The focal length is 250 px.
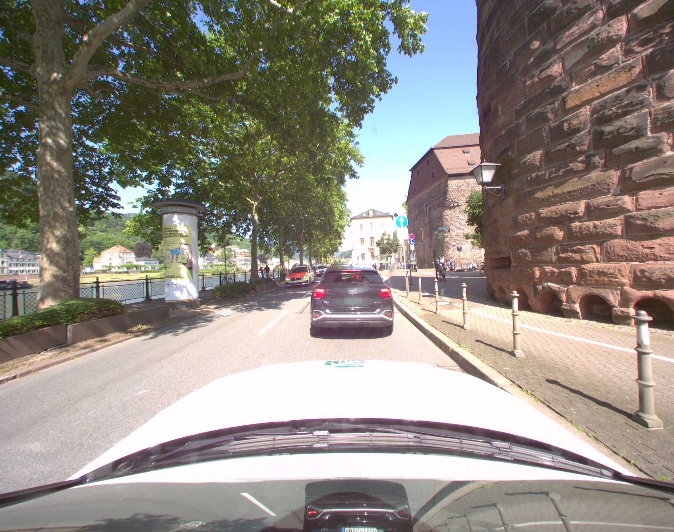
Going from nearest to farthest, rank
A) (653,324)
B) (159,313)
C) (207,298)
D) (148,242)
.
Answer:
(653,324) < (159,313) < (207,298) < (148,242)

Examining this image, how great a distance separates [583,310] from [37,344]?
10774 mm

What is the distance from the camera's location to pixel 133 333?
6.53m

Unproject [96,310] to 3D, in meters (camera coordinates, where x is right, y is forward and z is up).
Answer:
(-5.75, 5.91, -1.05)

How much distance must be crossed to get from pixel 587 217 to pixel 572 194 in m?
0.54

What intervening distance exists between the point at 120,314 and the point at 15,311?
4.27 metres

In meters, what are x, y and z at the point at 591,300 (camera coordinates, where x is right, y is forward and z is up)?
(5.12, 5.17, -0.73)

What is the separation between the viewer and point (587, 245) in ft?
15.9

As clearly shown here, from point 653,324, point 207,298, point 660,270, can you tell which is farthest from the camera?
point 207,298

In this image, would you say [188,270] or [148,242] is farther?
[148,242]

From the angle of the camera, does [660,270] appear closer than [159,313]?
Yes

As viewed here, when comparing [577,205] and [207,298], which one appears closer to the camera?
[577,205]

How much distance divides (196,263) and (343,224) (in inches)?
1151

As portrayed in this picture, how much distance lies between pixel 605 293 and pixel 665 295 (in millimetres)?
684

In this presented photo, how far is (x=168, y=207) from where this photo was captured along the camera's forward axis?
9859 millimetres

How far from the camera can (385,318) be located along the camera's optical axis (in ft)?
16.4

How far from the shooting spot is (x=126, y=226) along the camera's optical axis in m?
18.0

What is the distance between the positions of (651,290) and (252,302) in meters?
12.0

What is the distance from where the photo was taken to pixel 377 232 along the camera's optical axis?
224 feet

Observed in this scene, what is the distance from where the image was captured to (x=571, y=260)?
509 centimetres

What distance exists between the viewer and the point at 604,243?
4.66m

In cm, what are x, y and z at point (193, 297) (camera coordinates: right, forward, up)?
(-606, 1030, -131)

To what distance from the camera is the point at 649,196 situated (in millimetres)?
4210
